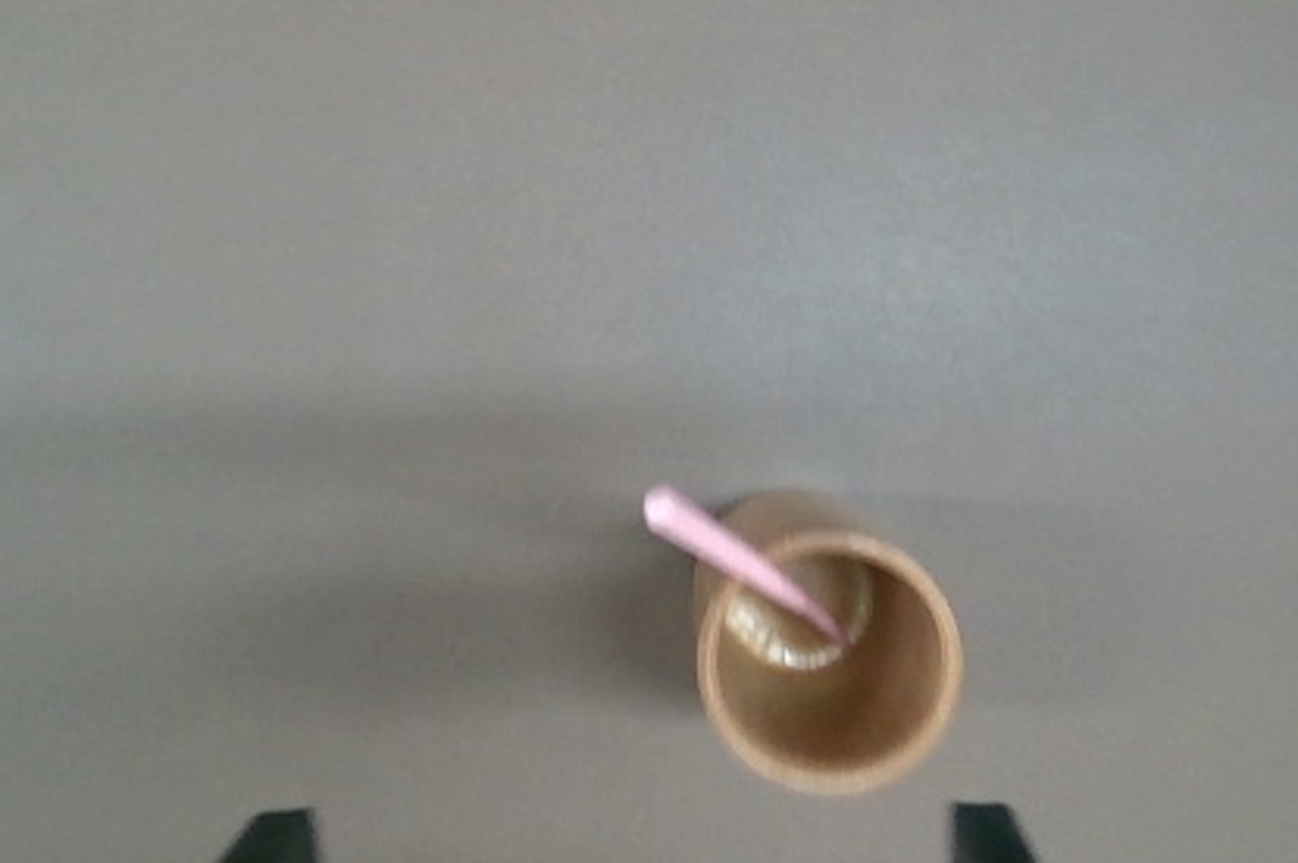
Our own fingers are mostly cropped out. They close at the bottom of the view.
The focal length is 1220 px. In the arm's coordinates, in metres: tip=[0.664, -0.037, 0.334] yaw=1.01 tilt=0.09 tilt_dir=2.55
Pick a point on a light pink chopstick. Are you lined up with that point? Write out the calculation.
Light pink chopstick: at (677, 517)
Going straight down, the gripper lands at: (679, 523)
Error right in the image ≈ 0.003 m
Error up in the image ≈ 0.025 m
Image right, in the arm's axes = (cos(yaw), sin(yaw)) = (cos(1.01), sin(1.01)) = (0.532, 0.847)
Image up, in the arm's axes = (-sin(yaw), cos(yaw)) = (-0.847, 0.532)
Move = error right × image right + error up × image up = 0.003 × (0.532, 0.847) + 0.025 × (-0.847, 0.532) = (-0.020, 0.016) m
Target = tip + move = (0.664, -0.037) + (-0.020, 0.016) = (0.644, -0.021) m
Length of the move = √((-0.020)² + 0.016²) = 0.026 m
Lined up (within 0.02 m)? 0.026 ≥ 0.02, so no
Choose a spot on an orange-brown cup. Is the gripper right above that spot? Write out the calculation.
Orange-brown cup: at (821, 720)
Going straight down, the gripper lands at: (679, 523)
Error right in the image ≈ 0.051 m
Error up in the image ≈ -0.065 m
Image right, in the arm's axes = (cos(yaw), sin(yaw)) = (cos(1.01), sin(1.01)) = (0.532, 0.847)
Image up, in the arm's axes = (-sin(yaw), cos(yaw)) = (-0.847, 0.532)
Move = error right × image right + error up × image up = 0.051 × (0.532, 0.847) + (-0.065) × (-0.847, 0.532) = (0.082, 0.009) m
Target = tip + move = (0.664, -0.037) + (0.082, 0.009) = (0.746, -0.028) m
Length of the move = √(0.082² + 0.009²) = 0.082 m
Lined up (within 0.02 m)? 0.082 ≥ 0.02, so no
